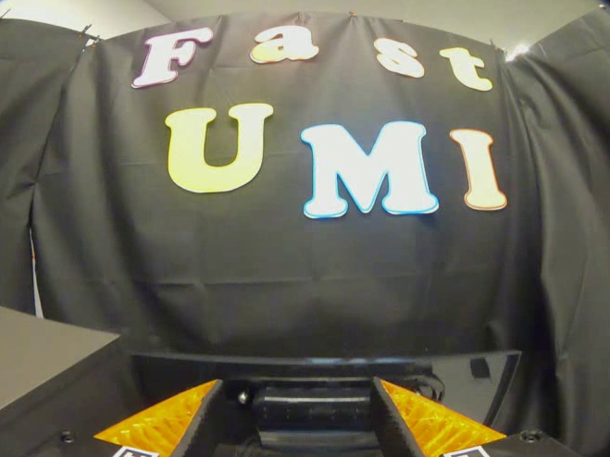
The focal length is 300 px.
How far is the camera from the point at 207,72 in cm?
87.5

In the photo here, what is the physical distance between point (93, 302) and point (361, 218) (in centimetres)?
84.7

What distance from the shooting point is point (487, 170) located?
780 millimetres

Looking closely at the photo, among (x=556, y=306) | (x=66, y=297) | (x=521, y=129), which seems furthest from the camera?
(x=521, y=129)

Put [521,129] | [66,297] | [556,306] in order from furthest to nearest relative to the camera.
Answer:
[521,129], [66,297], [556,306]

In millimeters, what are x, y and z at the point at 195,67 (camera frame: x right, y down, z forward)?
(-373, -665, 872)

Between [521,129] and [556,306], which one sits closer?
[556,306]

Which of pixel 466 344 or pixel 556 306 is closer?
pixel 556 306

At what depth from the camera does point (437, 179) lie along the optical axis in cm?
78.0

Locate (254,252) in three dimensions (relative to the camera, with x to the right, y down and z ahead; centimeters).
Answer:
(-13.4, 6.9, 78.8)

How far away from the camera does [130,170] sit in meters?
0.799

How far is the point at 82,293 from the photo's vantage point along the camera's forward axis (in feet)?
2.422

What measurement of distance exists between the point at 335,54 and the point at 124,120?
2.367 ft

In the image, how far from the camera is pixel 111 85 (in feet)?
2.648

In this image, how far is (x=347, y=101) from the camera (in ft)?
2.695

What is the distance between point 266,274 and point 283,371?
596 mm

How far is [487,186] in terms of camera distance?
0.772 m

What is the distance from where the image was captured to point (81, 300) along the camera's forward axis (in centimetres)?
73.3

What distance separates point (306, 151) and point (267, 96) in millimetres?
262

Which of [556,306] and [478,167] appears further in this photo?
[478,167]

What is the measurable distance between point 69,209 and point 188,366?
86.8 centimetres

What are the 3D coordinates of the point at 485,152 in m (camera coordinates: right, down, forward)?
(0.548, -0.289, 0.791)

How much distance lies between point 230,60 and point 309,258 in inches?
32.48
